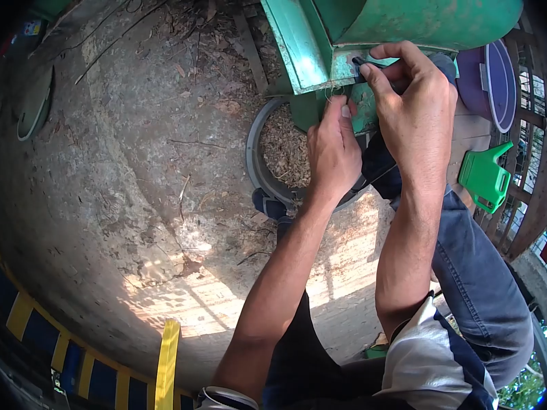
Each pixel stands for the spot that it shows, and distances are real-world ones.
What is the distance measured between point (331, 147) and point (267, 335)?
0.925 ft

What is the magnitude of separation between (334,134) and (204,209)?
935 millimetres

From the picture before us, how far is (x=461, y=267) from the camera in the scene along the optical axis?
19.3cm

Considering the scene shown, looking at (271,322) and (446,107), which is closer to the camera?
(446,107)

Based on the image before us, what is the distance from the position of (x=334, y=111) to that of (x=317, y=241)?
0.566 feet

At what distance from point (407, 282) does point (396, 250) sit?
0.051 meters

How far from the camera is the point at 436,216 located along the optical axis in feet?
0.510

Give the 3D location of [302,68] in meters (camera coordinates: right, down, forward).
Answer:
(0.029, -0.141, 0.183)

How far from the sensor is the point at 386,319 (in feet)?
0.897

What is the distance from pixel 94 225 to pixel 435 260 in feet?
5.233

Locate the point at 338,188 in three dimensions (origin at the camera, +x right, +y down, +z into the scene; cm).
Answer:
(8.2, -2.1, 25.7)

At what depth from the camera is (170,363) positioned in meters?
1.162

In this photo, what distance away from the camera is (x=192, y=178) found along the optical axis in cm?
96.7

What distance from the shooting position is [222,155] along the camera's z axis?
0.936 meters

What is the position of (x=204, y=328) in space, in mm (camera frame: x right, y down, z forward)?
(-662, 1155, 1654)

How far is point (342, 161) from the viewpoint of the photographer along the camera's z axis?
241 millimetres

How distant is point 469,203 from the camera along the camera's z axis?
81.2 centimetres

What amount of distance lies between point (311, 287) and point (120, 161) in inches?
60.20

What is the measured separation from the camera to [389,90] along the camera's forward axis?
0.149 meters
